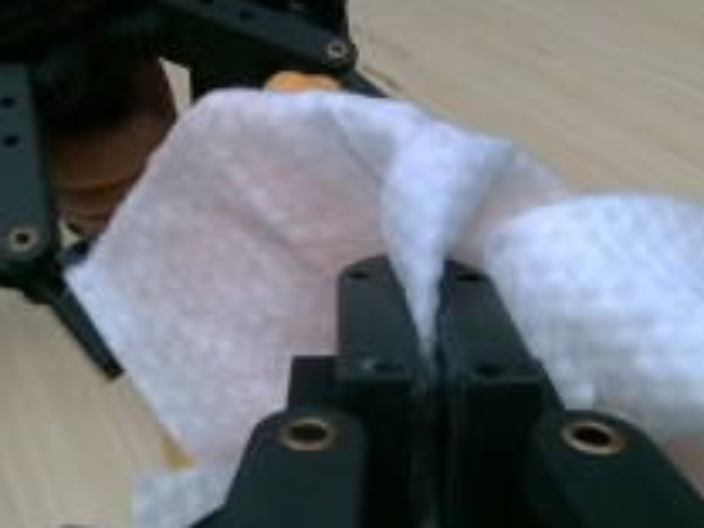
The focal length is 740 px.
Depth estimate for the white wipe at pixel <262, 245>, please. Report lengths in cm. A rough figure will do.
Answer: 12 cm
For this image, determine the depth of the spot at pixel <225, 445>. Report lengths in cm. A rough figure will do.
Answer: 12 cm
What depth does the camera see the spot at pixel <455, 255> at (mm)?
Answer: 106 mm
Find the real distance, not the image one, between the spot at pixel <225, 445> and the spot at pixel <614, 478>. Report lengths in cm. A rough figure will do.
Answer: 7 cm
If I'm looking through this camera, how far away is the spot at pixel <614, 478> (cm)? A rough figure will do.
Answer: 6 cm
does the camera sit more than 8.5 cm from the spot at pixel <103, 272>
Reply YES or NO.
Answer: YES
